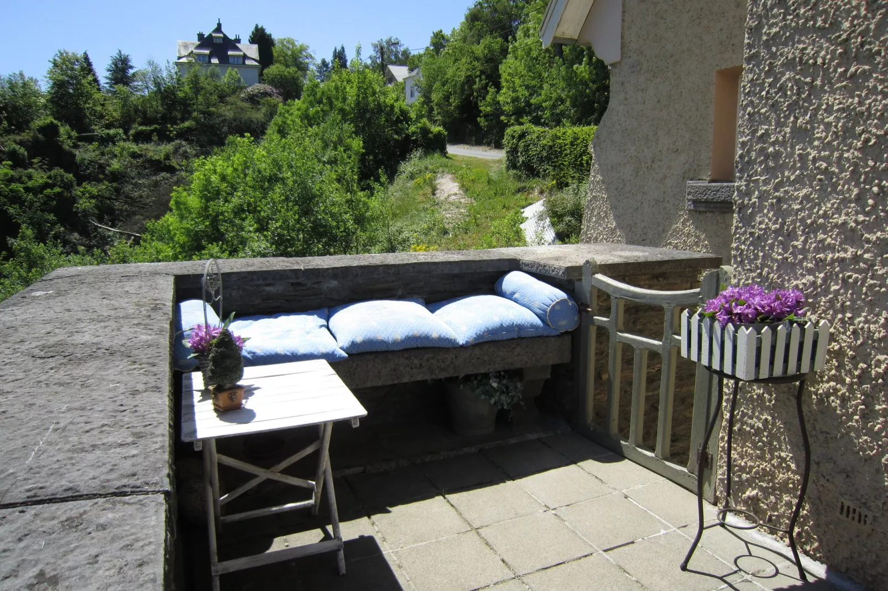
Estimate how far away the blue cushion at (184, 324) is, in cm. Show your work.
Edges: (196, 298), (192, 370)
Actual span ≈ 37.9 cm
Span in the image = √((196 − 192)² + (370 − 298)²) = 72 px
Focal length ≈ 620 px
Depth = focal length × actual span / span in the image = 620 × 37.9 / 72 = 326.4 cm
